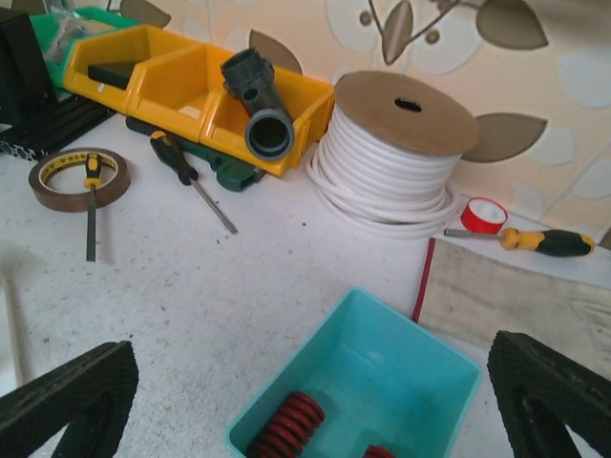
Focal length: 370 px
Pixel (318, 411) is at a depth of 25.7 centimeters.
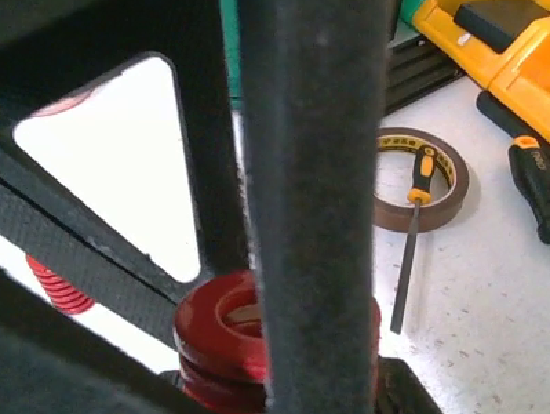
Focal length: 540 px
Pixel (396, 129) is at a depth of 45.1 centimeters.
